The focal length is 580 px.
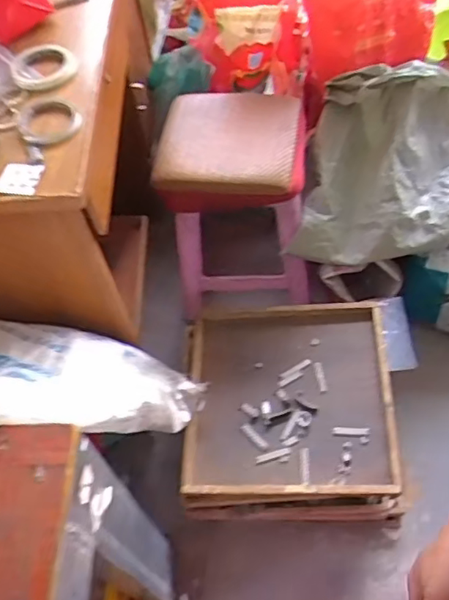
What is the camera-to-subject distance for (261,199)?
1.194m

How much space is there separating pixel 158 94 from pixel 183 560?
3.934ft

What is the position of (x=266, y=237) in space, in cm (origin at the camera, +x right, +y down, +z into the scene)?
(12.2, -18.2, 167.1)

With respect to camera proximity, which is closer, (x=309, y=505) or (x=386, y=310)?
(x=309, y=505)

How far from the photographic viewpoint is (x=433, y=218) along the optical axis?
1.279 m

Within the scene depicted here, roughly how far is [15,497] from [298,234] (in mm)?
884

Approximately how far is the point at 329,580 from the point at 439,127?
1.025m

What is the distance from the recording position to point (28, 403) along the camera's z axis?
85.8cm

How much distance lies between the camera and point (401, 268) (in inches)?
52.44

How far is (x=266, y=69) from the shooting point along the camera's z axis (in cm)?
148.0

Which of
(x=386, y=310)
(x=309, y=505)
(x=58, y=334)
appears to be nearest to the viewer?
(x=58, y=334)

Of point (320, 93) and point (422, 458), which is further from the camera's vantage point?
point (320, 93)

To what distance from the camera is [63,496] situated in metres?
0.567

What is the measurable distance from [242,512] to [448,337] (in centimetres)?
64.8

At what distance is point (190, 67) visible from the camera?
156.6 cm

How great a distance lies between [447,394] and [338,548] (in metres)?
0.437

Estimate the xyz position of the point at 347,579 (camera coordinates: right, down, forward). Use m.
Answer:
(0.249, 0.563, 1.162)

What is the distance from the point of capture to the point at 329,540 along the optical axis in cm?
118.7

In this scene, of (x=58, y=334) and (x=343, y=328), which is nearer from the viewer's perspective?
(x=58, y=334)

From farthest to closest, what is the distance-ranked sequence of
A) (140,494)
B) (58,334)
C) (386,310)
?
(140,494) > (386,310) > (58,334)

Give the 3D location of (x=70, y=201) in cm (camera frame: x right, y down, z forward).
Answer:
(-21.2, -13.6, 79.9)

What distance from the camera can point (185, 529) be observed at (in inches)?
46.68

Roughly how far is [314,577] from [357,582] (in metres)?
0.085
